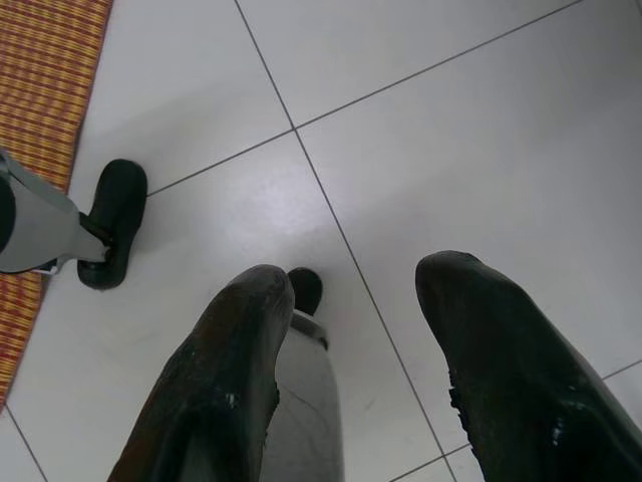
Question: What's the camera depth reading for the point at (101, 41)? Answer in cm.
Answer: 57.7 cm

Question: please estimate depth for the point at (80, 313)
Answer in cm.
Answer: 60.8 cm

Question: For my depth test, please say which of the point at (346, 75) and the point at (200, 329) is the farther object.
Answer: the point at (346, 75)

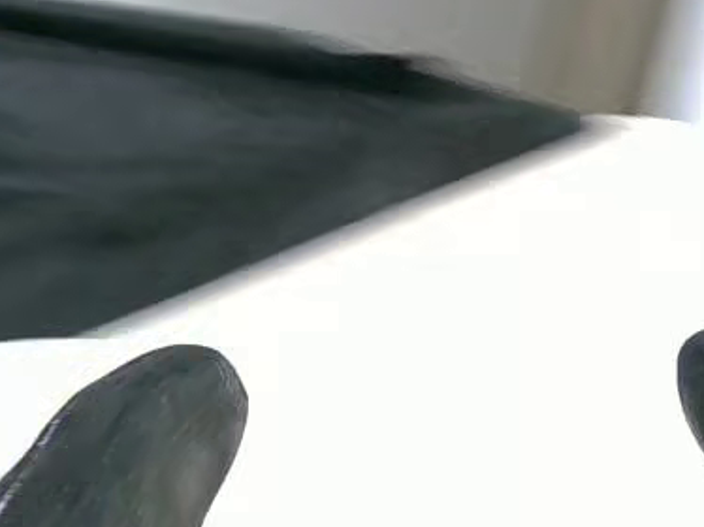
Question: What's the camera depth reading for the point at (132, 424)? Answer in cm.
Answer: 7.4 cm

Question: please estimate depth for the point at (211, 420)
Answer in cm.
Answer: 9.0 cm

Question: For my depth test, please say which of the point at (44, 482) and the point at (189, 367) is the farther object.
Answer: the point at (189, 367)

